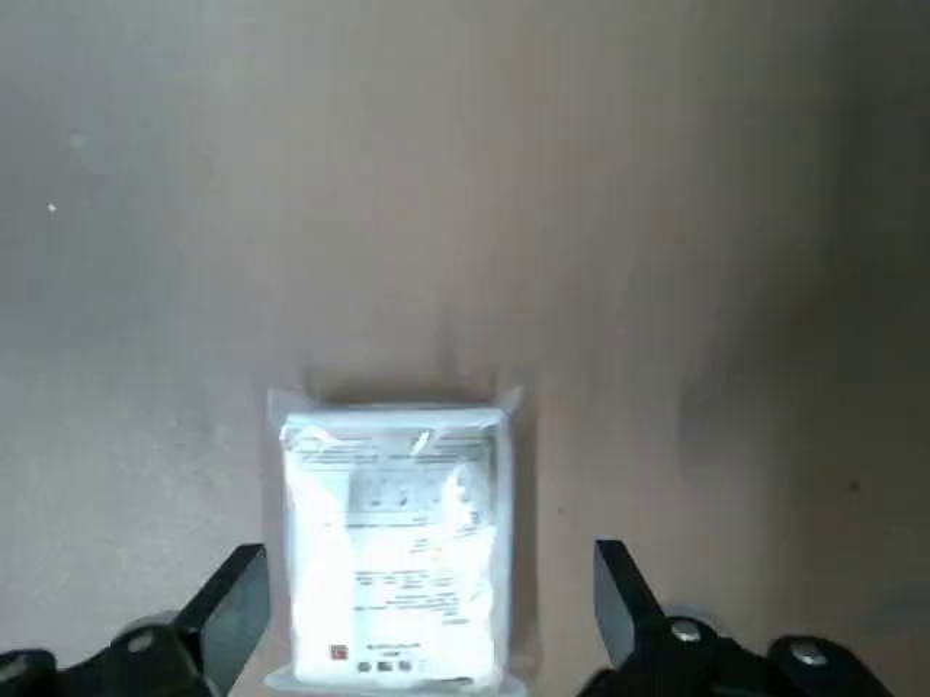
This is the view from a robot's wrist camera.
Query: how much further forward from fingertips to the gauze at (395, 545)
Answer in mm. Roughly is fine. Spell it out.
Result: Thirty-five millimetres.
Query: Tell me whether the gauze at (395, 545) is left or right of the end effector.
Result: Left.
